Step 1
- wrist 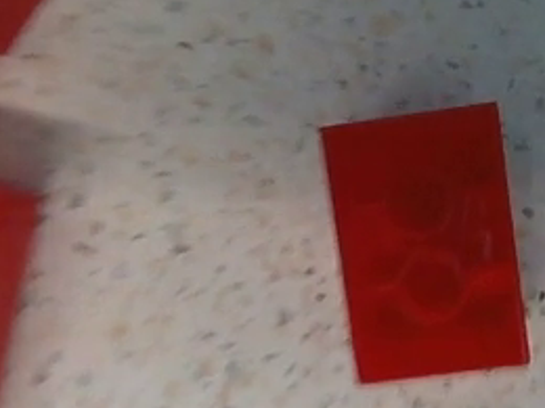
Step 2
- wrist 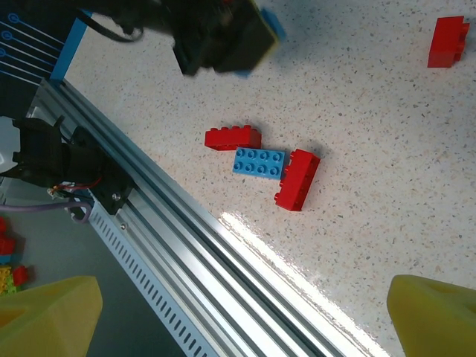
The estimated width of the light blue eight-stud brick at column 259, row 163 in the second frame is 1.2 inches.
